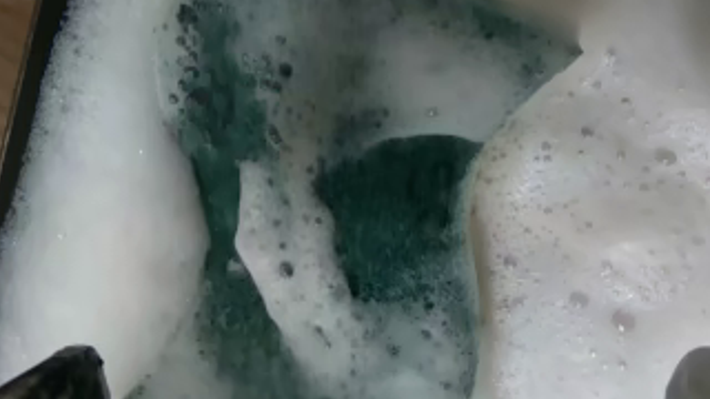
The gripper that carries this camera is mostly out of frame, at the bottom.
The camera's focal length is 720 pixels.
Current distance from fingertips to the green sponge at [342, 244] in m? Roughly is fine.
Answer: Approximately 0.05 meters.
